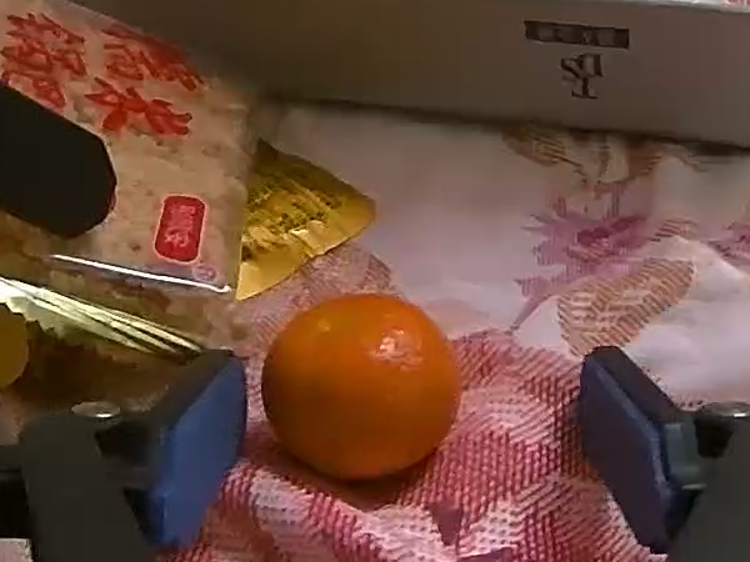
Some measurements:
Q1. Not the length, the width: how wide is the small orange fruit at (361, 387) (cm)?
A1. 3.3

